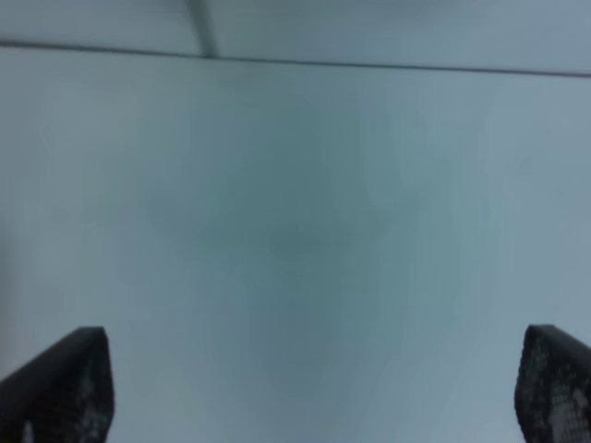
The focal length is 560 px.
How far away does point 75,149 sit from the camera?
31.4 cm

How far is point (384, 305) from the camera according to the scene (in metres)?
0.31

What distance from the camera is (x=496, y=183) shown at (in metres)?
0.32

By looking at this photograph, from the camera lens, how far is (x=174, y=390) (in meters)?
0.30

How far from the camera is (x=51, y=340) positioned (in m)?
0.30

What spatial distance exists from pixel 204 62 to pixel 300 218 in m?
0.10

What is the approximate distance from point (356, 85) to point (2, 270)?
220 mm

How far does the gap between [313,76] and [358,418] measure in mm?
191

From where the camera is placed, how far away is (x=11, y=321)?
0.30 m

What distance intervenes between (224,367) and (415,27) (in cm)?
20.4

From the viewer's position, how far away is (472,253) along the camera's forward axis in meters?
0.31

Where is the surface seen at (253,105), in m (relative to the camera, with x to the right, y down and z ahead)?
(-0.025, -0.066, 0.318)

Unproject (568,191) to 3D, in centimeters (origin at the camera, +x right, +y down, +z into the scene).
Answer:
(15.2, -1.7, 31.8)

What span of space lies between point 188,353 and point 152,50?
6.67 inches

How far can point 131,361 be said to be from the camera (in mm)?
304

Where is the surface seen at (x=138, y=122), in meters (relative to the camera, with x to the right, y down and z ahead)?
(-0.089, -0.056, 0.316)

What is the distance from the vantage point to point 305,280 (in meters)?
0.31

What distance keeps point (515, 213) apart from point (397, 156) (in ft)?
0.24
